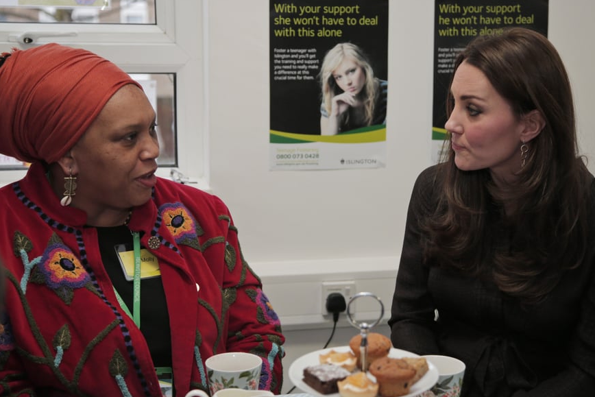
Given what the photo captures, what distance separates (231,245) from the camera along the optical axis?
1.87m

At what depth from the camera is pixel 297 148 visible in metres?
2.44

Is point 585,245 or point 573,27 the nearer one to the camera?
point 585,245

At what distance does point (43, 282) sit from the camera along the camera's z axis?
1593mm

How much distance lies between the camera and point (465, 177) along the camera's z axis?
74.5 inches

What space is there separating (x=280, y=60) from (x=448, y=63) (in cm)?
58

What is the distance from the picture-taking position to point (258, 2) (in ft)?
7.71

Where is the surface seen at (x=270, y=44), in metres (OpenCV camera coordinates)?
(-0.09, -0.51, 2.38)

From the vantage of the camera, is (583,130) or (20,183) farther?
(583,130)

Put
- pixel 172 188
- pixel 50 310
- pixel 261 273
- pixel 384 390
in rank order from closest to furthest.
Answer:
pixel 384 390, pixel 50 310, pixel 172 188, pixel 261 273

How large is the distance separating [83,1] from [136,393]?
56.9 inches

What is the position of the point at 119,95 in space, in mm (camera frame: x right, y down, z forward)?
(-410, -237, 1681)

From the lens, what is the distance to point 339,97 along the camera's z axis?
244 cm

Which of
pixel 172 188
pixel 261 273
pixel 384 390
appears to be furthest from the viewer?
pixel 261 273

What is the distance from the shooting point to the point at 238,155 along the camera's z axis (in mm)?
2420

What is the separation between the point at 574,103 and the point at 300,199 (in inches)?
41.3

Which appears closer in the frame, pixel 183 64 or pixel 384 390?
pixel 384 390

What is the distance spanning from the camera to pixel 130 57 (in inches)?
96.9

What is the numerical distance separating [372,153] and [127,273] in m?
1.08

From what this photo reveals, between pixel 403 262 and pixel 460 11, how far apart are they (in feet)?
3.31

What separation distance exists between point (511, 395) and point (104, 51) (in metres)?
1.67

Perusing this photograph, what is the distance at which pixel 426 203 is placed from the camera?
1952 mm

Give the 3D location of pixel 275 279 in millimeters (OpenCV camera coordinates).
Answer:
(-71, 268, 2414)
